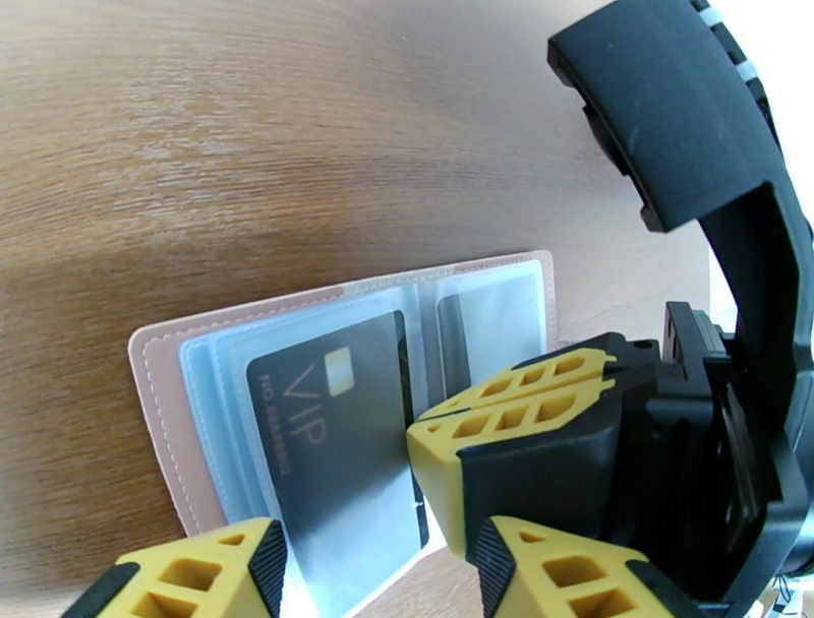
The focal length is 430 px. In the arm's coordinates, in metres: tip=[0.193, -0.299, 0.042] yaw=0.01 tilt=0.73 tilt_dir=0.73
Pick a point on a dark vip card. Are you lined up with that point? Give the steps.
Dark vip card: at (332, 404)
Going straight down, the gripper lands at: (337, 490)
Offset right in the image ≈ -0.002 m
Offset up in the image ≈ 0.026 m
Image right, in the arm's axes = (cos(yaw), sin(yaw)) = (cos(0.01), sin(0.01)) = (1.000, 0.010)
Image up, in the arm's axes = (-sin(yaw), cos(yaw)) = (-0.010, 1.000)
Move = offset right · image right + offset up · image up = -0.002 · (1.000, 0.010) + 0.026 · (-0.010, 1.000) = (-0.002, 0.026) m
Target = tip + move = (0.193, -0.299) + (-0.002, 0.026) = (0.191, -0.273) m
Distance to move = √((-0.002)² + 0.026²) = 0.026 m
Lined up (within 0.02 m)? 0.026 ≥ 0.02, so no
